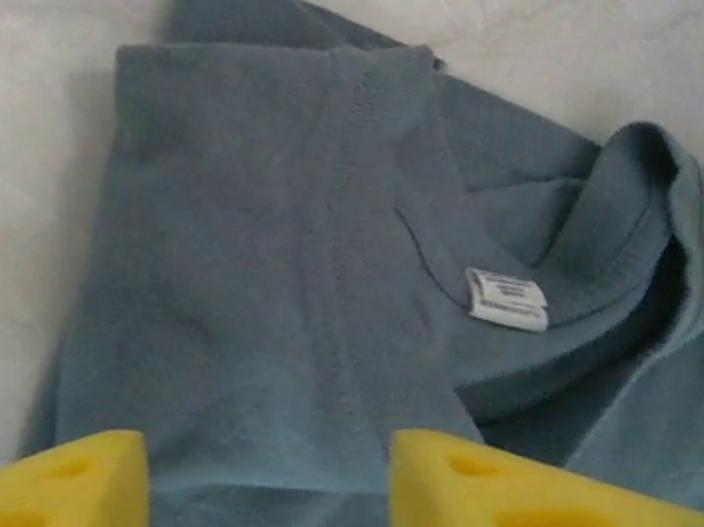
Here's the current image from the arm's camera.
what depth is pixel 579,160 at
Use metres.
I'd say 0.272 m.
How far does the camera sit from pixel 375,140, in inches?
Roughly 7.6 in from the viewpoint.
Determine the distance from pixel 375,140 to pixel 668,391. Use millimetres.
About 179 mm, straight-line.
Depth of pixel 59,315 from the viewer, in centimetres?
It's 17.7 cm away.
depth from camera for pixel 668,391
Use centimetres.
It's 30.0 cm away.
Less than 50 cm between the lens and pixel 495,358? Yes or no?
yes
